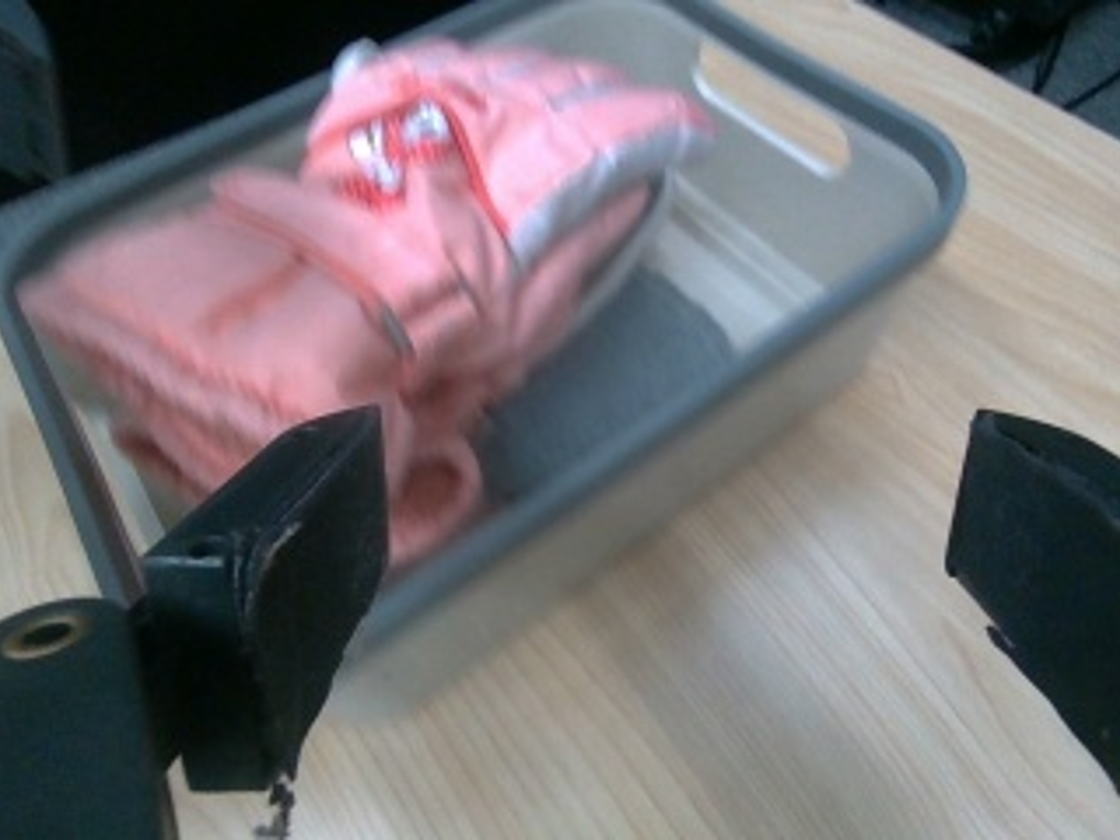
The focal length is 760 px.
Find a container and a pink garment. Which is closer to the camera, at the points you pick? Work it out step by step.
Container: pixel (813, 208), depth ~ 29.7 cm
Pink garment: pixel (369, 281), depth ~ 17.0 cm
Depths: 17.0 < 29.7
Closer to the camera: pink garment
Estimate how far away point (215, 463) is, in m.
0.180
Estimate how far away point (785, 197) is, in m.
0.306
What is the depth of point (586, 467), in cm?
18.4
